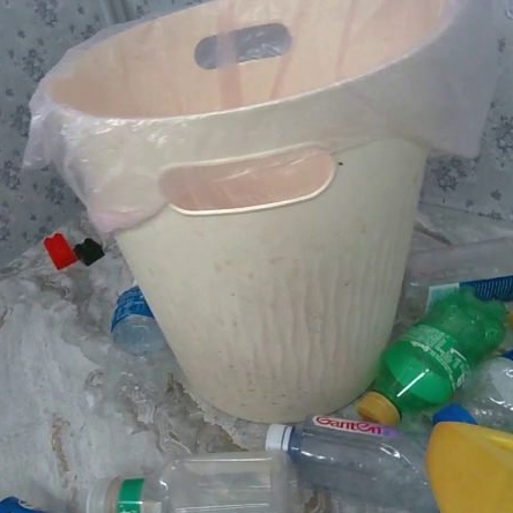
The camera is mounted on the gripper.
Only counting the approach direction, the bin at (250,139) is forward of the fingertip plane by 148 mm.
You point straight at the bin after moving 22 mm to the right and 41 mm up.
